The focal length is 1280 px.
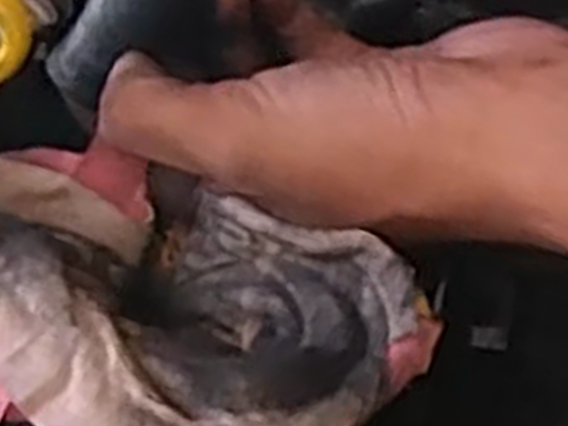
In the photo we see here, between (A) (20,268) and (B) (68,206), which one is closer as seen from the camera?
(A) (20,268)

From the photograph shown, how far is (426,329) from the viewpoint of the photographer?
0.318m

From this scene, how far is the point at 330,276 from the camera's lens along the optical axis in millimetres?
337

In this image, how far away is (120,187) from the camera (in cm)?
35.3

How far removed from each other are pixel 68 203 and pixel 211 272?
0.042 m

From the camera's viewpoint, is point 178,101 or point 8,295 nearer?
point 8,295

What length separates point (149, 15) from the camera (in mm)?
368

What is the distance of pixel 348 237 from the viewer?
330mm

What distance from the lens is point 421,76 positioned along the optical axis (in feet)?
1.024

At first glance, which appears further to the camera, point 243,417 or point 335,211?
point 335,211

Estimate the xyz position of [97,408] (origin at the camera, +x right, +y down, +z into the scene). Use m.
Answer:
(-0.041, 0.043, 0.284)

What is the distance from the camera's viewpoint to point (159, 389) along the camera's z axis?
29.1 centimetres

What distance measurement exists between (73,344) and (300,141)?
7.4cm

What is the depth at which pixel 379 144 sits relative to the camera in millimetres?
310

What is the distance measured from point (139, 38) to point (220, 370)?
0.387 ft

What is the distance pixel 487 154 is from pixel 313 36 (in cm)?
10.4

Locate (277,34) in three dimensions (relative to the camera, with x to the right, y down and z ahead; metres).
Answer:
(-0.002, -0.053, 0.387)

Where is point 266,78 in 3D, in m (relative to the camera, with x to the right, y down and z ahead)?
(-0.004, -0.034, 0.325)

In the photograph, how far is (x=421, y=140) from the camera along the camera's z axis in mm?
307

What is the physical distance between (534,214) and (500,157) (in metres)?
0.016

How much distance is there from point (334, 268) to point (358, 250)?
1.1 cm
